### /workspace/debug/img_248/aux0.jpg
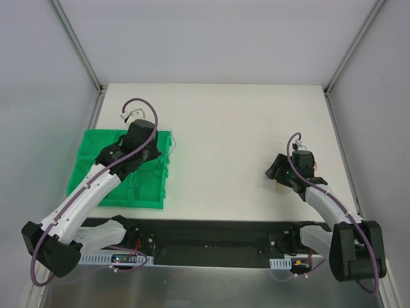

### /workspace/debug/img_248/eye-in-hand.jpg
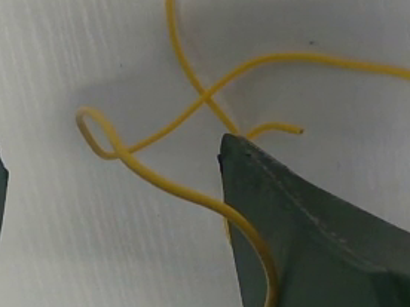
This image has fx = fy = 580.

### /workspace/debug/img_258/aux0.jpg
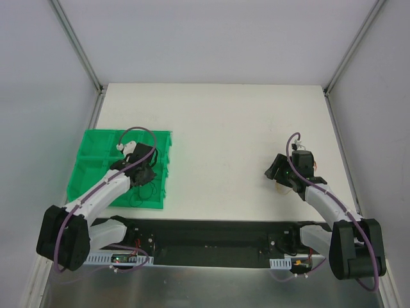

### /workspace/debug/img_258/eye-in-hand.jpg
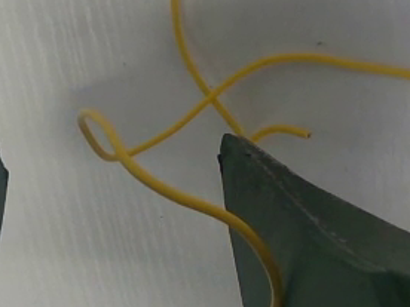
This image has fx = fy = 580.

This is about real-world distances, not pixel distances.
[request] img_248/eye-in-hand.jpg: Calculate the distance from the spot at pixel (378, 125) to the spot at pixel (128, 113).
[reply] 6.8 cm.
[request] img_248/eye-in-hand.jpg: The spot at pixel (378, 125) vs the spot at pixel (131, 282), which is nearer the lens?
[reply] The spot at pixel (378, 125).
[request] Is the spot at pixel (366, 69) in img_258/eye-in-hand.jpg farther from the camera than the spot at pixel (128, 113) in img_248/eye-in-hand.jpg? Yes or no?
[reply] No.
